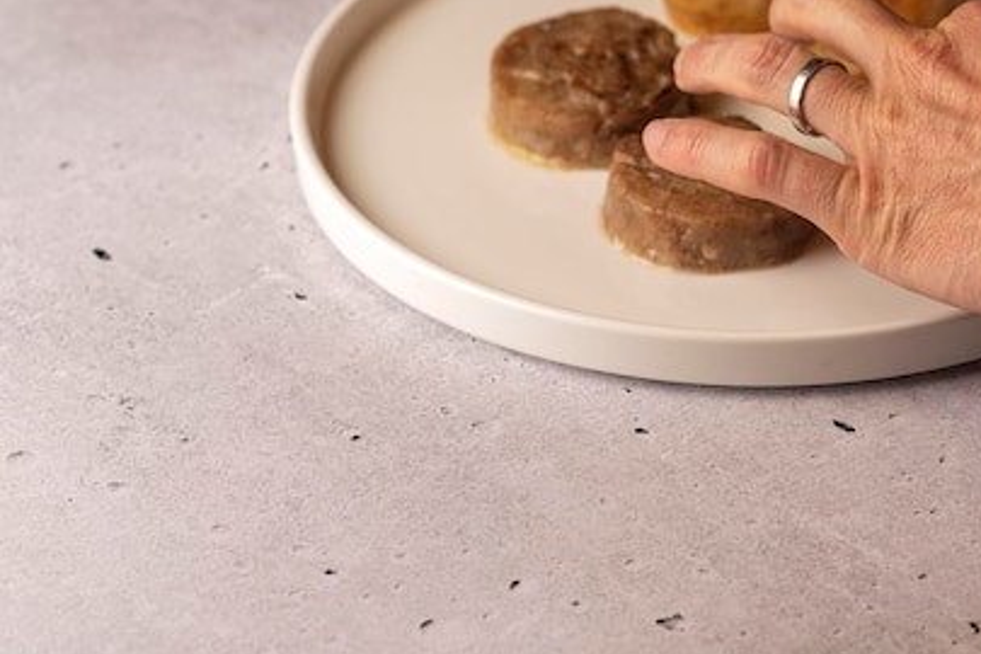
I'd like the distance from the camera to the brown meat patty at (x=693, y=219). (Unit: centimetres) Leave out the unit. 87.1
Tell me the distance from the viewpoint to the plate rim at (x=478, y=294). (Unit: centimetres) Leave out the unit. 85.6
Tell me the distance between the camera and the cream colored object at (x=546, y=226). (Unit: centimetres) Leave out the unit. 90.5
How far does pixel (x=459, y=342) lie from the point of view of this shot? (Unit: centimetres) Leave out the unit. 87.3
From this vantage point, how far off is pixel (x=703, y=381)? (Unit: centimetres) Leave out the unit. 85.3
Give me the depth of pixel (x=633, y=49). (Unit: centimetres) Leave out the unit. 94.8
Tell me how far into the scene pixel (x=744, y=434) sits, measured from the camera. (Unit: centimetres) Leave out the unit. 84.2
